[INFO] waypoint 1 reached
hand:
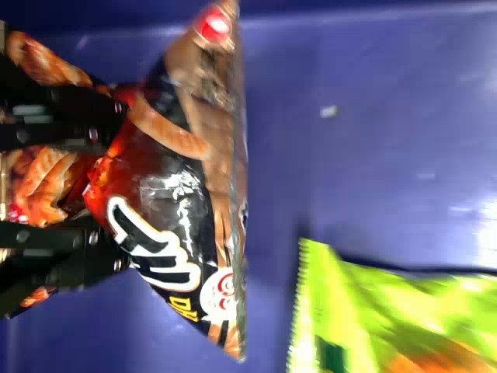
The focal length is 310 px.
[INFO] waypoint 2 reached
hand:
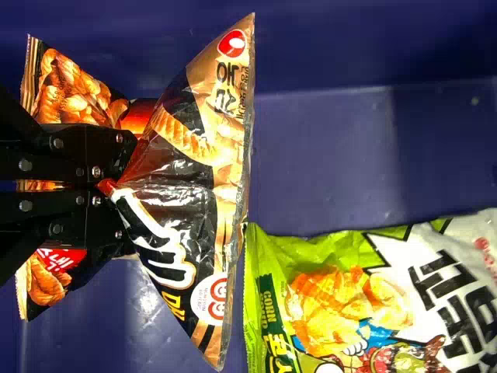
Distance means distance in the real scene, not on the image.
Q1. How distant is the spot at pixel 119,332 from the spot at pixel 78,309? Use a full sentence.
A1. Measured in 3D, the distance from the spot at pixel 78,309 to the spot at pixel 119,332 is 4.1 cm.

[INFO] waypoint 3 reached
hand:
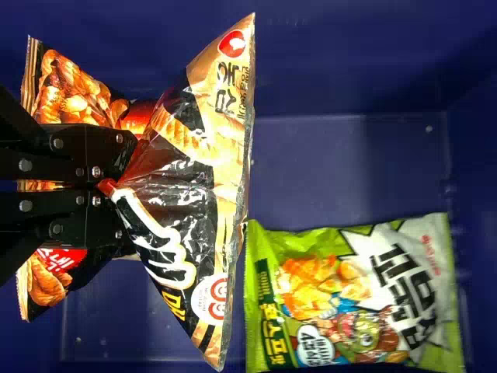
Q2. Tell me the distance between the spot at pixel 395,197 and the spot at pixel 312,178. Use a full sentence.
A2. Taking depth into account, the spot at pixel 395,197 and the spot at pixel 312,178 are 7.4 cm apart.

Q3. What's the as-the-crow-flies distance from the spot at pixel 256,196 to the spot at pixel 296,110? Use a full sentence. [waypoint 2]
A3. A straight line from the spot at pixel 256,196 to the spot at pixel 296,110 would be 8.4 cm long.

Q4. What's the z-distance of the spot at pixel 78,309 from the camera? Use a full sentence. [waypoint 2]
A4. The z-distance from the camera to the spot at pixel 78,309 is 26.2 cm.

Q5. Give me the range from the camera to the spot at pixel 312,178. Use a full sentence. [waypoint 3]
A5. Looking through the camera, the spot at pixel 312,178 is about 27.3 cm away.

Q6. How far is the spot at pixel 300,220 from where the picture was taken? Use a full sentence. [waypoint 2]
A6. Along the camera's viewing axis, the spot at pixel 300,220 is 26.1 cm out.

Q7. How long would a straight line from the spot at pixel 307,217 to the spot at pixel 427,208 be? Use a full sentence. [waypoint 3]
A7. The straight-line distance between the spot at pixel 307,217 and the spot at pixel 427,208 is 10.4 cm.

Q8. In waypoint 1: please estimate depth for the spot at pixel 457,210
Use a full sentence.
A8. The image puts the spot at pixel 457,210 at a depth of 19.4 cm.

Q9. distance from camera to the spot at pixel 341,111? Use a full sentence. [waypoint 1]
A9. Relative to the camera, the spot at pixel 341,111 sits at a depth of 20.5 cm.

